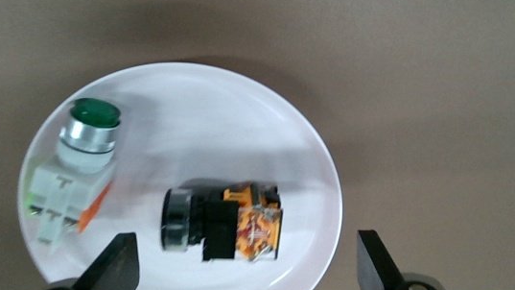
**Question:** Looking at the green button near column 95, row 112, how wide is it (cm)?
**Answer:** It measures about 2.2 cm.

